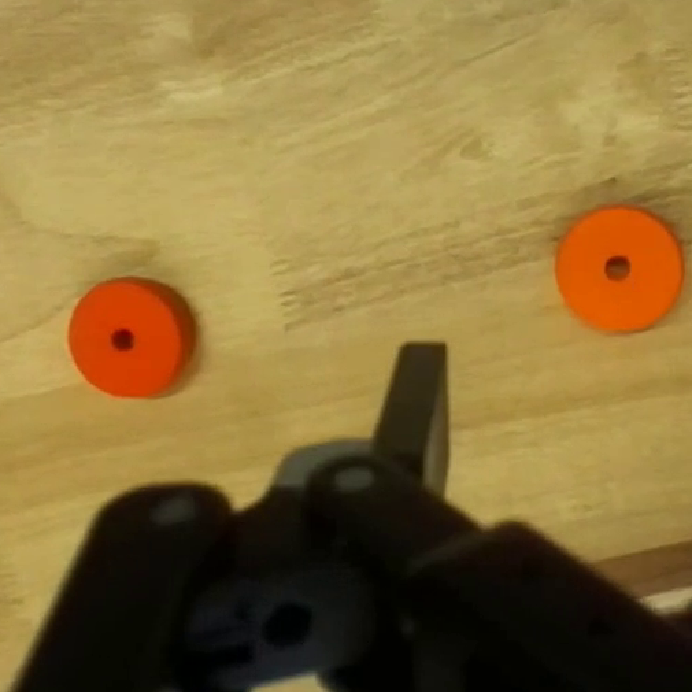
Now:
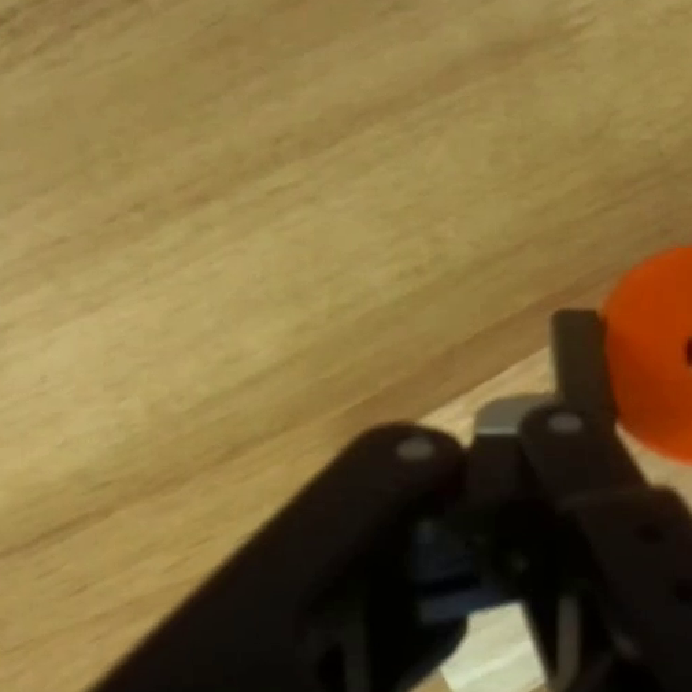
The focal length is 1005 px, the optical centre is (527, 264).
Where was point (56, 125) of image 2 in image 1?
[377, 354]
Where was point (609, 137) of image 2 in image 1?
out of view
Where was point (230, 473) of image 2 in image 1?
hidden
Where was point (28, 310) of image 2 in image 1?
hidden
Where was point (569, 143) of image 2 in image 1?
out of view
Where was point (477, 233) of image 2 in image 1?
[631, 495]
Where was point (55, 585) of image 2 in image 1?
hidden
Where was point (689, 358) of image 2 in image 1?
out of view
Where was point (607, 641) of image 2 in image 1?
on the gripper
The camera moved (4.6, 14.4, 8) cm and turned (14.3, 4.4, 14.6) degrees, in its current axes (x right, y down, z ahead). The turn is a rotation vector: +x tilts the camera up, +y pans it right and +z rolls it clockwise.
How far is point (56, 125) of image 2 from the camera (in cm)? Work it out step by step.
In image 1: (377, 354)
Lens distortion: small
Corrected for the turn = (377, 354) rotated by (-14.3, -4.4, -14.6) degrees = (349, 668)
Disparity in y = 668 - 125 = 543 px
Pixels from centre = 668 - 264 = 404 px
Depth = (focal length * move down - pixels from centre * move ahead) / disparity = (1005 * 14.4 - 404 * 8) / 543 = (14472 - 3232) / 543 = 11240 / 543 = 20.7 cm
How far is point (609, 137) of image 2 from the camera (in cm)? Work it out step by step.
In image 1: out of view, so can't triangulate
Estimated depth ~ 20.9 cm
